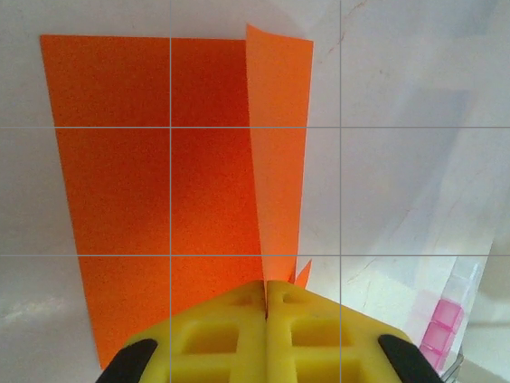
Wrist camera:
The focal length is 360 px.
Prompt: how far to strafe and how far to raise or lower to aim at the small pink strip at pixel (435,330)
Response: 20 cm right / 27 cm down

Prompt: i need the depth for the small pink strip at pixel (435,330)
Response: 40 cm

